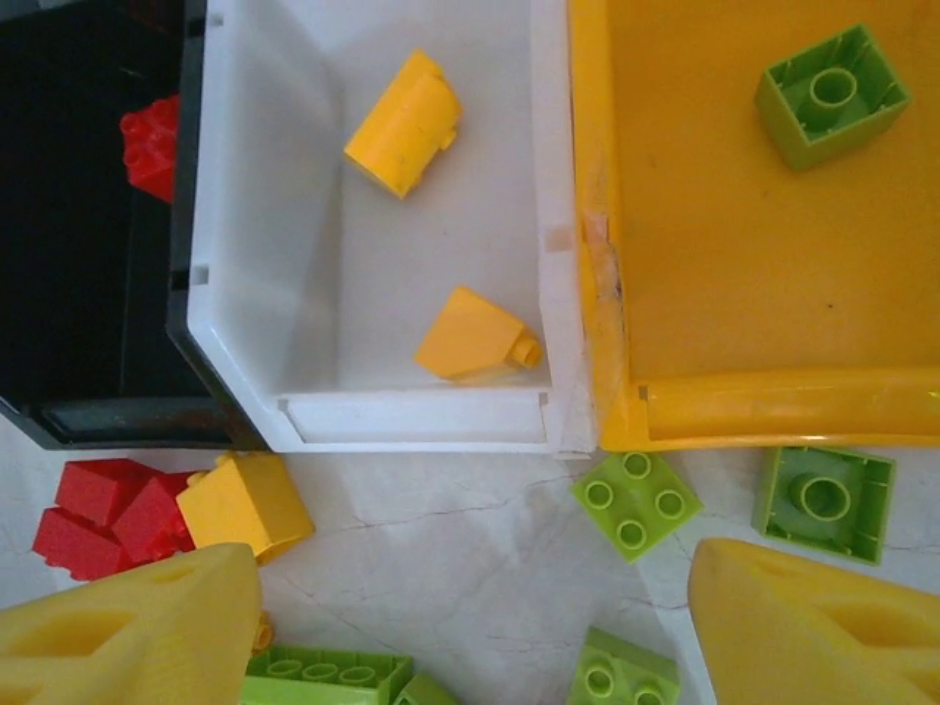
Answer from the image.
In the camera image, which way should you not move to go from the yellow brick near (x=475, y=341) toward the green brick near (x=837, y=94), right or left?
left
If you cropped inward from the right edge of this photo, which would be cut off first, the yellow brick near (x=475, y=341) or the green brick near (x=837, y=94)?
the green brick
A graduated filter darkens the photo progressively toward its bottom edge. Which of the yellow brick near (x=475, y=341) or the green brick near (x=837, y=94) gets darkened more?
the yellow brick
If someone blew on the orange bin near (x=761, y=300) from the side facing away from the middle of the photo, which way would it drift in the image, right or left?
left
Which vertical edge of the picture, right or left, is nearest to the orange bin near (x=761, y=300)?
right
